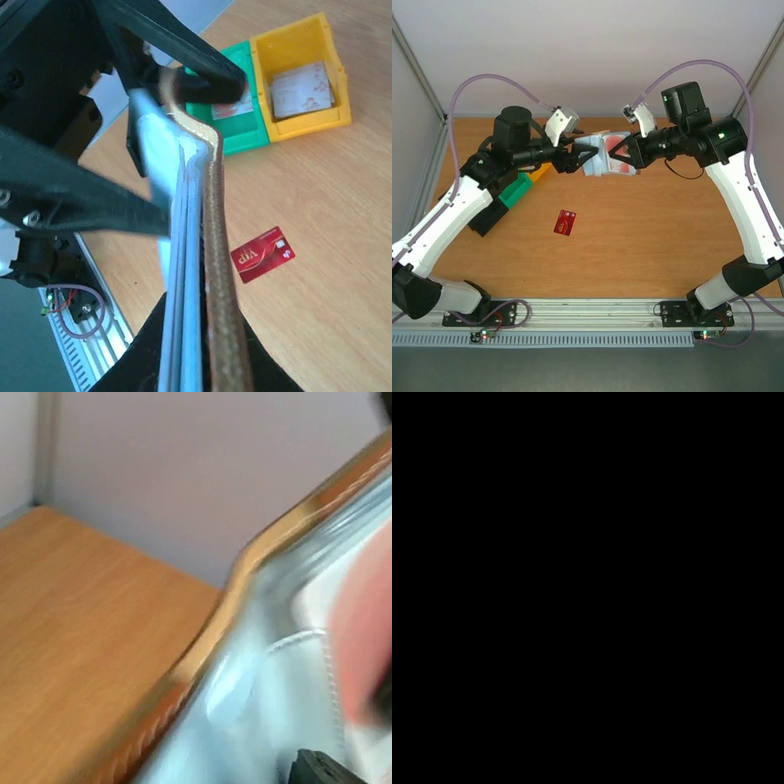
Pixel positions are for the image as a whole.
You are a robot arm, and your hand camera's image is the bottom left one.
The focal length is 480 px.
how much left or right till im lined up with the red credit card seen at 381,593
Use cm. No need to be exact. Should be 5 centimetres to the right.
